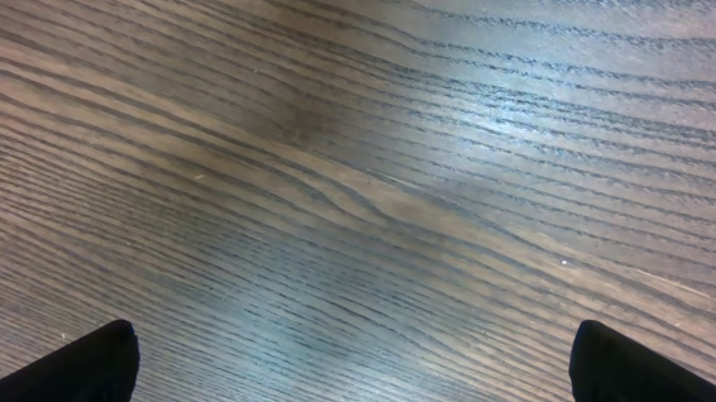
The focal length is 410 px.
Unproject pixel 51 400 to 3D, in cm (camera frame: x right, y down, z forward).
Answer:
(-5.3, 3.4, 6.9)

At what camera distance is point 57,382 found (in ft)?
0.23

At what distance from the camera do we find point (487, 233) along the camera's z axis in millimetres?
162

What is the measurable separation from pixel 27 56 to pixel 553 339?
0.790 ft

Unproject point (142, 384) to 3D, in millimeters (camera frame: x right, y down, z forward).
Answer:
(-101, 87, 190)

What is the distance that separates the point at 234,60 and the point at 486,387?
170 mm

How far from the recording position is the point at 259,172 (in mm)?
162

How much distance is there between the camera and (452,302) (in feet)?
0.56

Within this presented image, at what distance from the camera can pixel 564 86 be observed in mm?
148

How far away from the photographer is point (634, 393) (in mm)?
71

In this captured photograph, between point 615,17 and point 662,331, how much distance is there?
124 mm

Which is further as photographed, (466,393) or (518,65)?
(466,393)

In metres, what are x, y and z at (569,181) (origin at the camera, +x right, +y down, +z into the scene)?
(0.080, -0.007, 0.156)

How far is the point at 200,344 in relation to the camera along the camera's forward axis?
0.599 feet

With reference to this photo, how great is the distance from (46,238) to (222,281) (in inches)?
3.16

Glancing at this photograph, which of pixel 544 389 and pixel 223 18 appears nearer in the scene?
pixel 223 18

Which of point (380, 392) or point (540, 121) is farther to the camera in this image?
point (380, 392)

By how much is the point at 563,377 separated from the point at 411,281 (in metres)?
0.08

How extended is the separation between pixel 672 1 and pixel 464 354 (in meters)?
0.15

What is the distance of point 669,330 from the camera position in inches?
6.58

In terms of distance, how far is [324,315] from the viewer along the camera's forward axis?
17.5 centimetres
